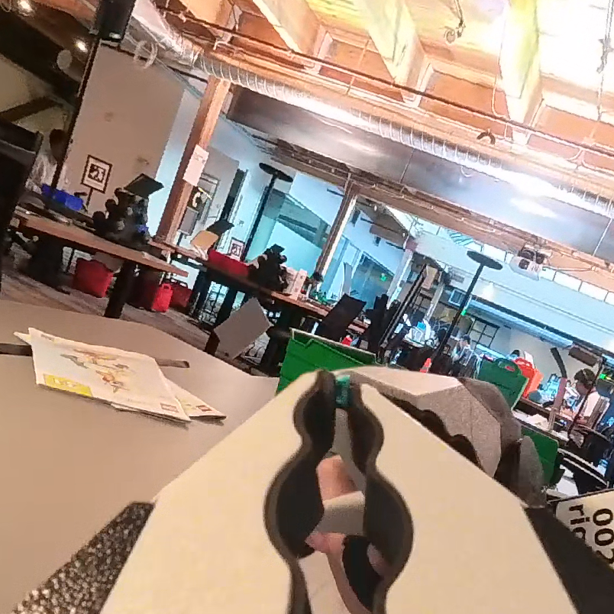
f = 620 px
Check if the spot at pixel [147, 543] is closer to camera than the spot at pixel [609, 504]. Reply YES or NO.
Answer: YES
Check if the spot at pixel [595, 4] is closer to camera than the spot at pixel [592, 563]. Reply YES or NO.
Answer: NO
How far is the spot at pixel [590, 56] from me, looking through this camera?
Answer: ~530.7 centimetres
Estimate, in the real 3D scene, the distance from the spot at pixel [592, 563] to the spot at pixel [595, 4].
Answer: ~537.3 centimetres
